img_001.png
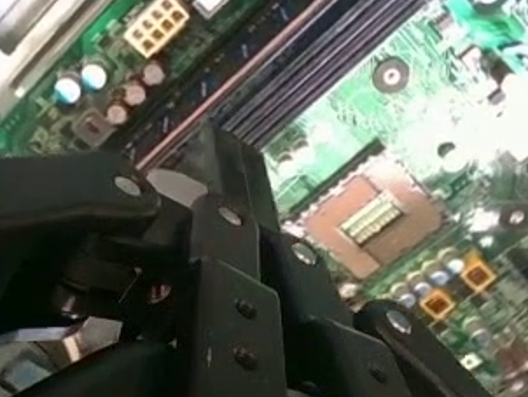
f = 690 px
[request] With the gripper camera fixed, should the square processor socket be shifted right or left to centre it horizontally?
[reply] Left
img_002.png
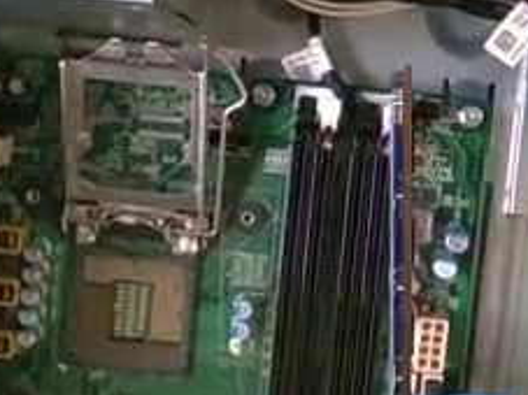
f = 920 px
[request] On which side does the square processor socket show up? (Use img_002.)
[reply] Left
